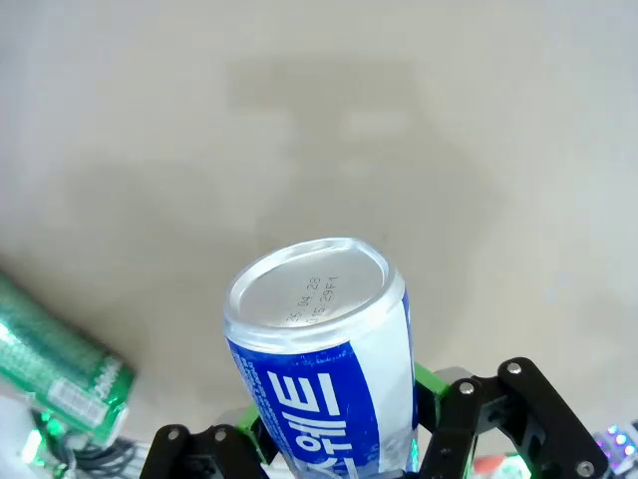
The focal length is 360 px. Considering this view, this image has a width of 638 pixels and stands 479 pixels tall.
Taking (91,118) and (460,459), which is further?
(91,118)

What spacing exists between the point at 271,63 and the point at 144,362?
19.4cm

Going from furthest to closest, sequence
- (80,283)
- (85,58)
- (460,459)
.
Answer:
(80,283) → (85,58) → (460,459)

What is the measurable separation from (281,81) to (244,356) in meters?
0.125

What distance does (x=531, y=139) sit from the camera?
0.578 feet

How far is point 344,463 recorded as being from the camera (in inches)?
3.87

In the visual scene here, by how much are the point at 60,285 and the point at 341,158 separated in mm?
185

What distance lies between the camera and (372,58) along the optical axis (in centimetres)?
15.1

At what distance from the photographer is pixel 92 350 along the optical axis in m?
0.188

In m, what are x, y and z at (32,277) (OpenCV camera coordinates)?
(-0.188, 0.012, 0.175)

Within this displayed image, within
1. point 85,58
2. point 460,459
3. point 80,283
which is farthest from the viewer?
point 80,283

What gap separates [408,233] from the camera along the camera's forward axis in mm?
193

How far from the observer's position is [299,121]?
0.529ft

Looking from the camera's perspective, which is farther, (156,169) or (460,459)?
(156,169)

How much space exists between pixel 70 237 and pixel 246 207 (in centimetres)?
10.7

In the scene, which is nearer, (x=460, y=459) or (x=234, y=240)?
(x=460, y=459)

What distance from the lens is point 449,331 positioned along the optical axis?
0.738 feet

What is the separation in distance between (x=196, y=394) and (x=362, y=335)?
0.618 ft

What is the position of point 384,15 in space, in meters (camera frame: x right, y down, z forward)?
(0.027, -0.115, 0.142)

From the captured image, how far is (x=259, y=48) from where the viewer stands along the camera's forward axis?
0.143m

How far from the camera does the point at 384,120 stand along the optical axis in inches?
6.50

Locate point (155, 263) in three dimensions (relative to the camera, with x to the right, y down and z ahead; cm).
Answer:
(-9.5, 0.3, 18.3)

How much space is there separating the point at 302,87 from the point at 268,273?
97 mm
